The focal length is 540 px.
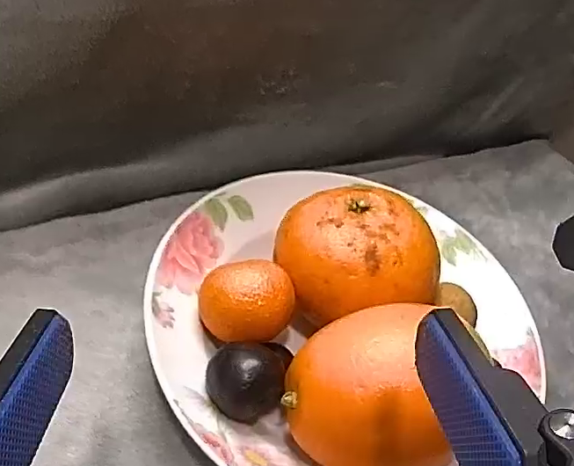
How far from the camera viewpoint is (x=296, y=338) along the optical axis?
23.7 cm

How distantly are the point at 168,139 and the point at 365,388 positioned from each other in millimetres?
173

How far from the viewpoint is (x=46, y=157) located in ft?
0.798

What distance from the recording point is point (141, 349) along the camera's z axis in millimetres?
218

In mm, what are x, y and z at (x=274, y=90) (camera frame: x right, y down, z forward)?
(-6, -78, 288)

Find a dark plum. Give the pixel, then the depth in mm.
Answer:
(246, 378), 181 mm

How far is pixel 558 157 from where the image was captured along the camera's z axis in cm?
43.5

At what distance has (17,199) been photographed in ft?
0.811

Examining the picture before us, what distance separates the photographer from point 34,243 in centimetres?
23.9

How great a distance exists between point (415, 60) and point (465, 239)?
0.117 meters

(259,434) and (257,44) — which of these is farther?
(257,44)

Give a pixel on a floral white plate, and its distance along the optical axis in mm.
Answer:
(167,291), 210 mm

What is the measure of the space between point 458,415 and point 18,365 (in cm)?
8.4

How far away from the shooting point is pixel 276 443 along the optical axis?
0.190 m

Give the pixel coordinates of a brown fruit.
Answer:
[456, 300]

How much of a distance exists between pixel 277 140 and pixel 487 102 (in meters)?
0.177

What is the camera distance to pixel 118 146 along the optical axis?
0.262 meters

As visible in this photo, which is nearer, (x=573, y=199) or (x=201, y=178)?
(x=201, y=178)

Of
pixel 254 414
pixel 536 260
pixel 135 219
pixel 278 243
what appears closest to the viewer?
pixel 254 414

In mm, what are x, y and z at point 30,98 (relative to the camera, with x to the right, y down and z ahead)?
(-111, -57, 210)
